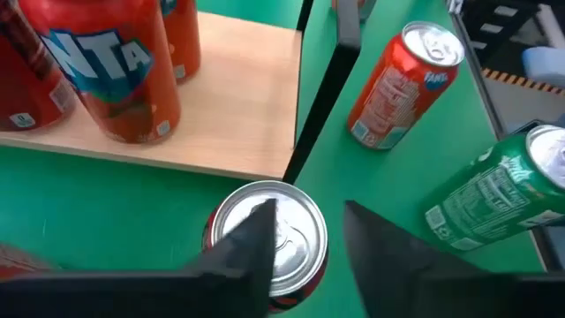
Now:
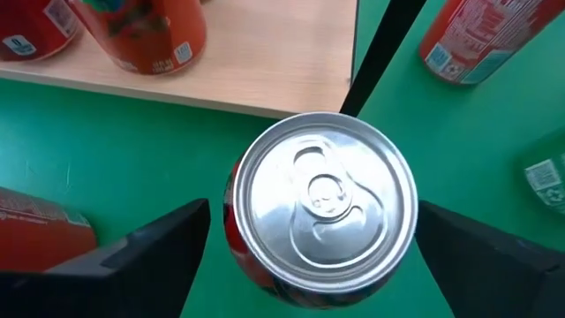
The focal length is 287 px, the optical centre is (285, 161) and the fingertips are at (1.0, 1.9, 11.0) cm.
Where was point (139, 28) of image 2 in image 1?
[132, 113]
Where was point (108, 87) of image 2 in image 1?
[96, 152]
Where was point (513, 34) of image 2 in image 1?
[404, 118]
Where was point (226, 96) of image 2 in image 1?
[195, 160]
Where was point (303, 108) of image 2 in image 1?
[255, 169]
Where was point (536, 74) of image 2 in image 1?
[429, 142]
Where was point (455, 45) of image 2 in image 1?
[369, 122]
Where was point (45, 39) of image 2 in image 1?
[44, 114]
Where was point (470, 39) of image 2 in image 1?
[378, 119]
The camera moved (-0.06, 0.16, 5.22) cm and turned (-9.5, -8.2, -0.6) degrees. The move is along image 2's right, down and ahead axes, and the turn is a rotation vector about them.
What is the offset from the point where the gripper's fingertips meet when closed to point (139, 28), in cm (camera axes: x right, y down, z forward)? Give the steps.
Match in image 1: (132, 113)
Lens distortion: small
With the camera's turn undone = (132, 113) rotated by (9.5, 8.2, 0.6) degrees = (177, 66)
Shift in x = 177 - 139 = 38 px
Pixels from centre = 177 - 285 = -108 px
Depth = (focal length * move right - pixels from centre * move ahead) / shift = (287 * (-0.06) - (-108) * 5.22) / 38 = (-17.22 - (-563.76)) / 38 = 546.54 / 38 = 14.4 cm
Right of the camera = (x - centre x) * depth / focal length = (139 - 285) * 14.4 / 287 = -7.3 cm
Down from the camera = (y - centre y) * depth / focal length = (28 - 161) * 14.4 / 287 = -6.7 cm
Offset = (right, down, depth) - fingertips = (-7.3, -6.7, 14.4) - (1.0, 1.9, 11.0) = (-8.3, -8.6, 3.4) cm
Between the fingers? no
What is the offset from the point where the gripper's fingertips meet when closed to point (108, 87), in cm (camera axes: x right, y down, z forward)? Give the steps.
Match in image 1: (96, 152)
Lens distortion: small
With the camera's turn undone = (96, 152) rotated by (9.5, 8.2, 0.6) degrees = (148, 105)
Shift in x = 148 - 108 = 40 px
Pixels from centre = 148 - 285 = -137 px
Depth = (focal length * move right - pixels from centre * move ahead) / shift = (287 * (-0.06) - (-137) * 5.22) / 40 = (-17.22 - (-715.14)) / 40 = 697.92 / 40 = 17.4 cm
Right of the camera ~ -10.9 cm
Down from the camera ~ -4.6 cm
Offset = (right, down, depth) - fingertips = (-10.9, -4.6, 17.4) - (1.0, 1.9, 11.0) = (-11.9, -6.5, 6.4) cm
Between the fingers? no
